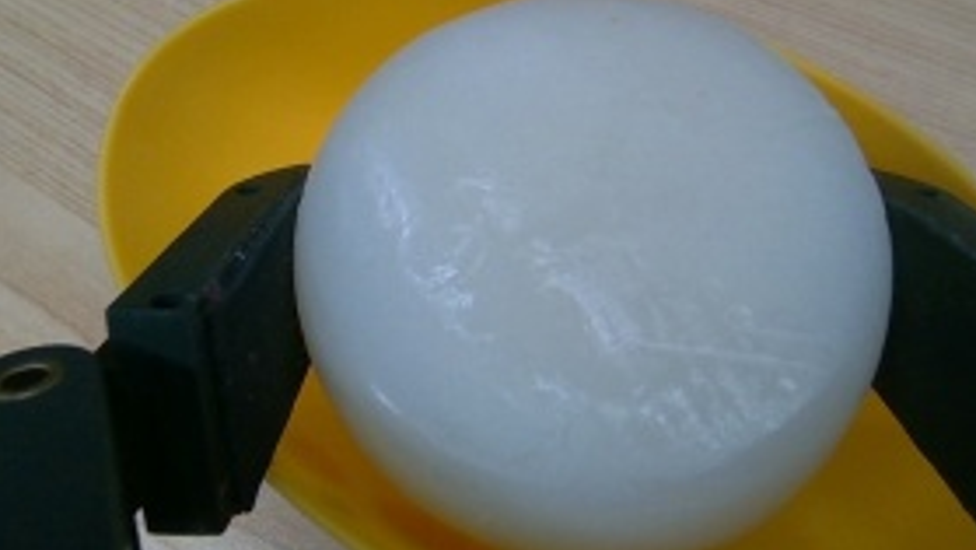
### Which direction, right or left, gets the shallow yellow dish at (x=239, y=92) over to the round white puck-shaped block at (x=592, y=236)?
Right

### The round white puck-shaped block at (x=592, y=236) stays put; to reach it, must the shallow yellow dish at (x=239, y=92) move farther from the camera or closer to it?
Closer

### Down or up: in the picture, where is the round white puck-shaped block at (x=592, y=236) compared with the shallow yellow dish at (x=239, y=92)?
Down

